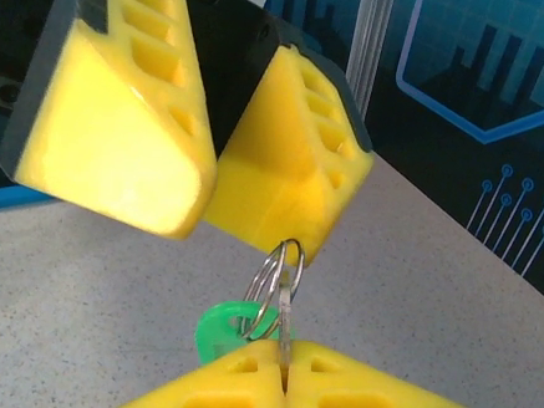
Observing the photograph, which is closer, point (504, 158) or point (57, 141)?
point (57, 141)

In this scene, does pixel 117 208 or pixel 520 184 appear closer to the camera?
pixel 117 208

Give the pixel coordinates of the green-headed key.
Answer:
(229, 329)

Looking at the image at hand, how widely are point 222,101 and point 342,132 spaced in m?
0.051

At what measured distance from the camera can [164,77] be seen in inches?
3.82

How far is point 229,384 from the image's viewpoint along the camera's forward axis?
75mm

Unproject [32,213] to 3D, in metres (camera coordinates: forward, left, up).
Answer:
(0.688, 0.336, -0.013)

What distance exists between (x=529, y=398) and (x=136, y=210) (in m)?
0.582

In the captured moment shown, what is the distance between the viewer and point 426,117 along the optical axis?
0.812 metres

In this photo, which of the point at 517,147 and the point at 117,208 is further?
the point at 517,147

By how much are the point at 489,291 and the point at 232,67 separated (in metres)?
0.618

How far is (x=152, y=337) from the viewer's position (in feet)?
1.785

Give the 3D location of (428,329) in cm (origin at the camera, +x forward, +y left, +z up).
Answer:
(59.8, -19.2, -15.3)

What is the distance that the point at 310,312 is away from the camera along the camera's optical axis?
599 millimetres

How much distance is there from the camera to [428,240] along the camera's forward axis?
73.9 centimetres

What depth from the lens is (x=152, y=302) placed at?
1.918 feet

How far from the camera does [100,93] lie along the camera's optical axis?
0.084 m

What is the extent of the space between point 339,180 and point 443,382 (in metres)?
0.507
